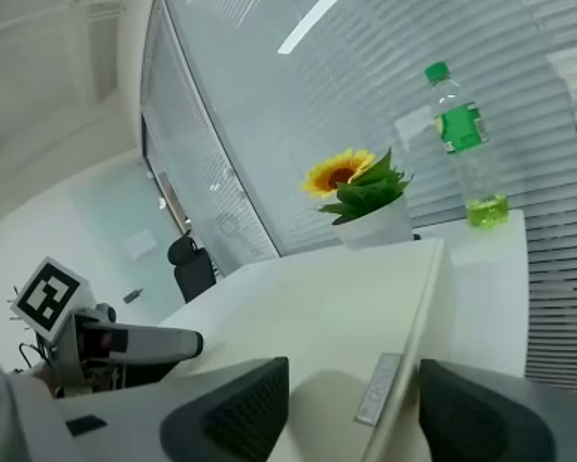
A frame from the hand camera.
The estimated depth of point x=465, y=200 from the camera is 255 mm.
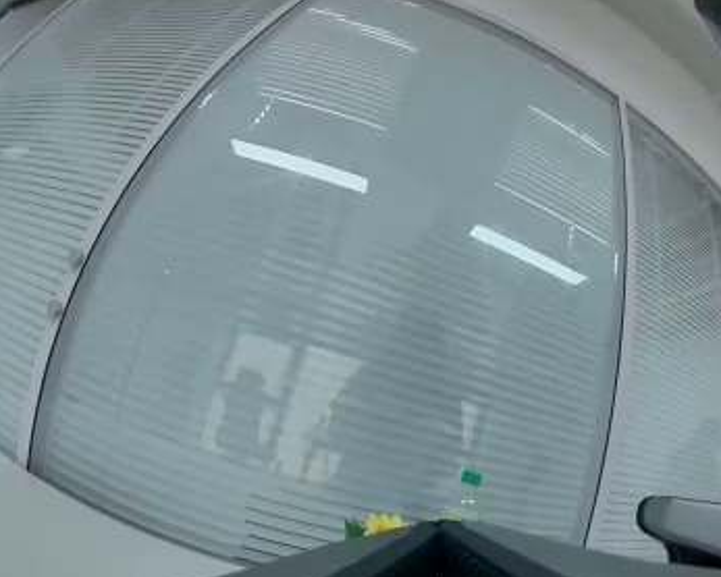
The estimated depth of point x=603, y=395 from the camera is 498 mm.
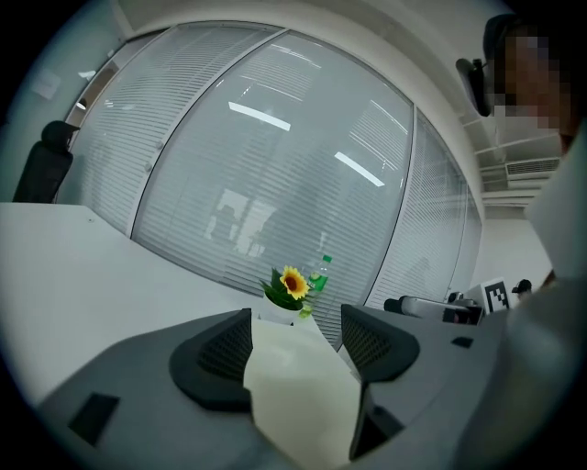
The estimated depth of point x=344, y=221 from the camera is 549 mm.
